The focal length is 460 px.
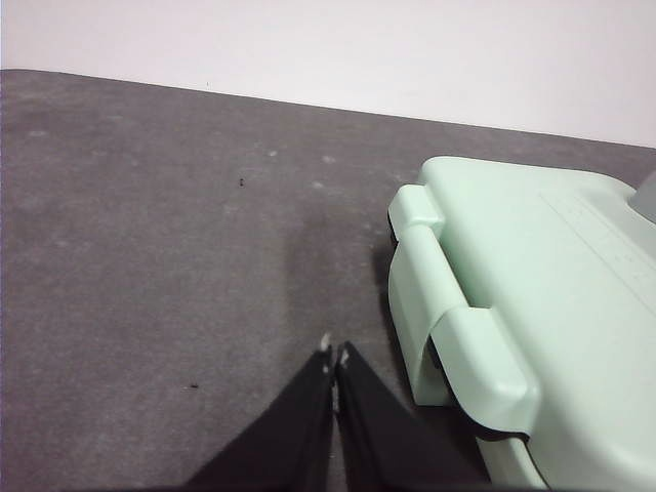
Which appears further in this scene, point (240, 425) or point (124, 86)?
point (124, 86)

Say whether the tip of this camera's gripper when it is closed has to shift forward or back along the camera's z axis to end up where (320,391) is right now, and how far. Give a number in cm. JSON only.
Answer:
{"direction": "back", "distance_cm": 2.9}

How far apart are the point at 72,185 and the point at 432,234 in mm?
307

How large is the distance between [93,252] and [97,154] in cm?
16.6

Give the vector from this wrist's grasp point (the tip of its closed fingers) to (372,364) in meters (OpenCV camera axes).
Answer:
(0.021, 0.041, 0.154)

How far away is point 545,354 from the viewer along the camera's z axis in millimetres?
183

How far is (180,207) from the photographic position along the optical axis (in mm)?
391

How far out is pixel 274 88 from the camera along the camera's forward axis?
67.4cm

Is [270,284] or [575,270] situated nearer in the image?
[575,270]

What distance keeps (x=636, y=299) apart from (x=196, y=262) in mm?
266

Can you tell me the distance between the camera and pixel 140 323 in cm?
27.6

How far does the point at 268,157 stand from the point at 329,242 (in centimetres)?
16.9

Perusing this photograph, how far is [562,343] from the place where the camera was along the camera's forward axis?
0.187 meters

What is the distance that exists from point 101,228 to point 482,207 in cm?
27.2

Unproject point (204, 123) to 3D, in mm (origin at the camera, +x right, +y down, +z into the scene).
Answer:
(-157, -147, 559)

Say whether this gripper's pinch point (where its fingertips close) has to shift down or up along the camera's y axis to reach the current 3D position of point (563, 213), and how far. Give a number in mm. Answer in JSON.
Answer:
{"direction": "up", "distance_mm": 50}

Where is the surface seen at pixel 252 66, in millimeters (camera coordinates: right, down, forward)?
(-116, -253, 655)

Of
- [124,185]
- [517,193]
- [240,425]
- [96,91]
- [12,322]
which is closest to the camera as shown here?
[240,425]

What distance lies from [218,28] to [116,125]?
21.1 cm

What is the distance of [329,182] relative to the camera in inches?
18.78

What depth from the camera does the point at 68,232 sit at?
0.338 meters

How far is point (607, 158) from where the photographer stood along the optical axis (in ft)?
2.255

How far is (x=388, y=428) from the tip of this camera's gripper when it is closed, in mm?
45

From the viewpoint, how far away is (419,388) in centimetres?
24.5

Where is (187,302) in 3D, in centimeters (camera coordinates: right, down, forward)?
(-9.4, 3.6, 29.6)

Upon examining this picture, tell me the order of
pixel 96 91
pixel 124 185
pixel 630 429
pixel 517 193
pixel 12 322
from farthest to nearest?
pixel 96 91, pixel 124 185, pixel 517 193, pixel 12 322, pixel 630 429

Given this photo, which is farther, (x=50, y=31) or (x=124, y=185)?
(x=50, y=31)
